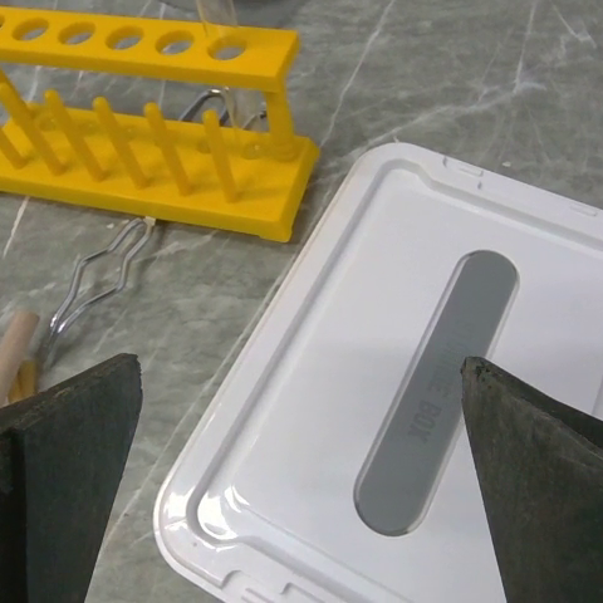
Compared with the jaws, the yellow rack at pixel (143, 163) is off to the left.
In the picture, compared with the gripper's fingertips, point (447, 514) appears lower.
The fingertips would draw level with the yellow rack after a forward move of 22.0 centimeters.
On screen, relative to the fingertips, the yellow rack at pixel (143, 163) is higher.
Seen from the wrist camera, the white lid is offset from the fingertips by 2.0 centimeters to the left.
